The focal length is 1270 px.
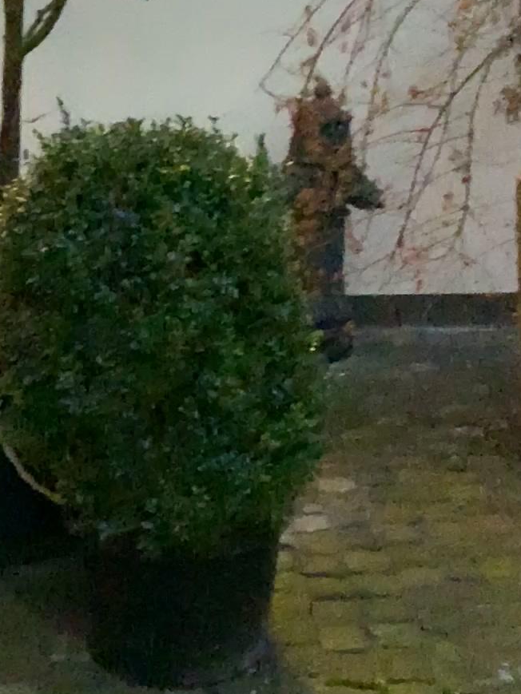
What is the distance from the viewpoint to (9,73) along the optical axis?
242cm

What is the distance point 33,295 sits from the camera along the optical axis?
2088 mm

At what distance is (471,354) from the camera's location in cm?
390

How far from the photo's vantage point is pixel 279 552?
2.88 meters

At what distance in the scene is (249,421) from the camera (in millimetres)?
2146

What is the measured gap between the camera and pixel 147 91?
4.29 meters

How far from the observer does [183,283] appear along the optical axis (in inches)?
79.8

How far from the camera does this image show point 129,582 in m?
2.27

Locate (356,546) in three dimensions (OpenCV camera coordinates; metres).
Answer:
(0.22, 0.46, 2.93)

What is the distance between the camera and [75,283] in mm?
2029

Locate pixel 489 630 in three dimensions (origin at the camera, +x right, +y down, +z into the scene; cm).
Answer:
(45, 56, 257)

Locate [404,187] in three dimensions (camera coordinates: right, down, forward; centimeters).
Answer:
(32, -36, 290)
